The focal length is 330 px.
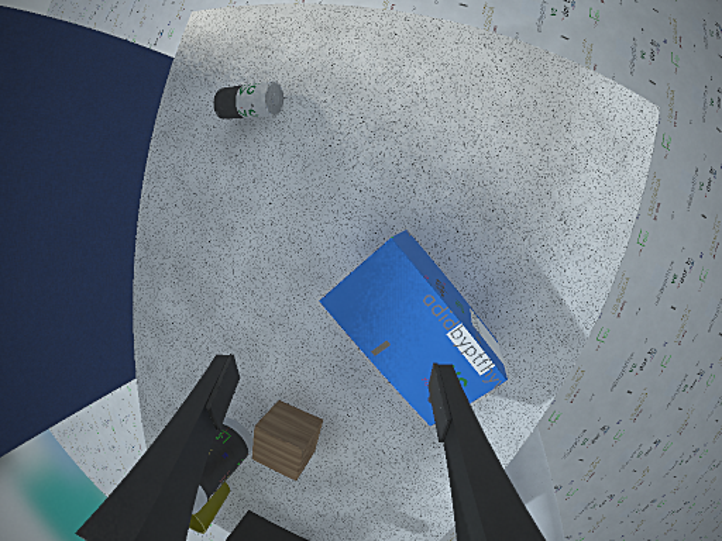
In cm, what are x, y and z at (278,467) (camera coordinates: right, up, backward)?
(-8.8, -20.9, -29.7)

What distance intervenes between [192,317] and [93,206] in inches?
17.18

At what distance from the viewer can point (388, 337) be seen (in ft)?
0.71

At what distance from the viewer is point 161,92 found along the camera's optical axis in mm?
567

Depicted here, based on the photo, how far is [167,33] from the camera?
3.910 ft

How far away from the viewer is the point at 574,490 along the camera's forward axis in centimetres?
107.5

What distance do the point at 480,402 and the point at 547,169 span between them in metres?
0.22

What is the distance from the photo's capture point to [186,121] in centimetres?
31.1

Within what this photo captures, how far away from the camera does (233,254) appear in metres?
0.32

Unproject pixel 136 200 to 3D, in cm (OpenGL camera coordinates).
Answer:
(-52.8, 16.4, -63.1)

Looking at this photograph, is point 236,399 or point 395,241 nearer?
point 395,241

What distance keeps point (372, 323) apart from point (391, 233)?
0.09 metres

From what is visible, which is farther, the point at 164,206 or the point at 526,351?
the point at 164,206

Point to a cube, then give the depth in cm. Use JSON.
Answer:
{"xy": [285, 438], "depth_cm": 28.9}

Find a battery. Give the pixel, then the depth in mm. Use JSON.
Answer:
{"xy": [248, 100], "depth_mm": 252}

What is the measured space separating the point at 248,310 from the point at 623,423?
59.65 inches

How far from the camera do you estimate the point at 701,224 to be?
74.5 cm

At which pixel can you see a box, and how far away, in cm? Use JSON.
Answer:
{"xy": [415, 323], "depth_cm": 21.0}

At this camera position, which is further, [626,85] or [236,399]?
[626,85]

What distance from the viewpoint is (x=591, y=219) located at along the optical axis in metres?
0.22
